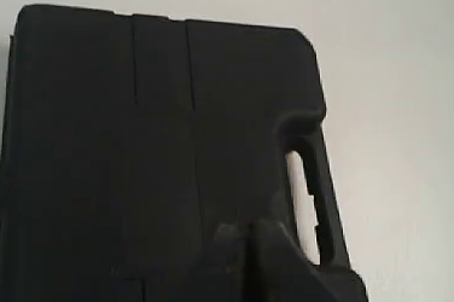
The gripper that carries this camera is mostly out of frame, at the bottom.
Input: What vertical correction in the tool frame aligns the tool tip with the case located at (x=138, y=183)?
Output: Down 7.7 cm
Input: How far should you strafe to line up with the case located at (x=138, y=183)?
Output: Left 6.2 cm
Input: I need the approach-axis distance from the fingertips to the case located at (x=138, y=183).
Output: 21.1 cm
